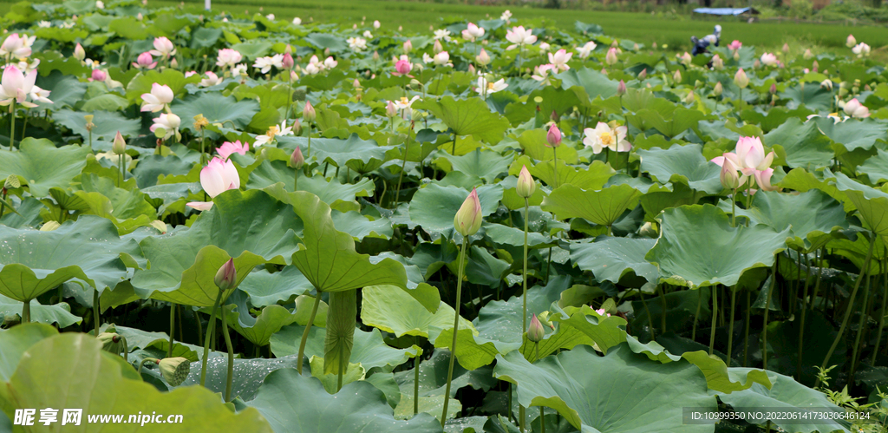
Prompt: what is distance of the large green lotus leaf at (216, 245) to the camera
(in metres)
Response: Estimated at 2.275 m.

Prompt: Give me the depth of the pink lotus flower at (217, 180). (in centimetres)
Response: Approximately 239.0 cm.

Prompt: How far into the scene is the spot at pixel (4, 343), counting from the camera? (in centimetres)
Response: Close to 145.5 cm.

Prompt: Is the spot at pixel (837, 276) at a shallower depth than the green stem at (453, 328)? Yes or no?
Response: no

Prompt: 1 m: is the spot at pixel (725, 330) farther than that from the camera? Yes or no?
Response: yes

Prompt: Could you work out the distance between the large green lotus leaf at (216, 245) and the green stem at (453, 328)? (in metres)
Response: It's about 0.757 m.

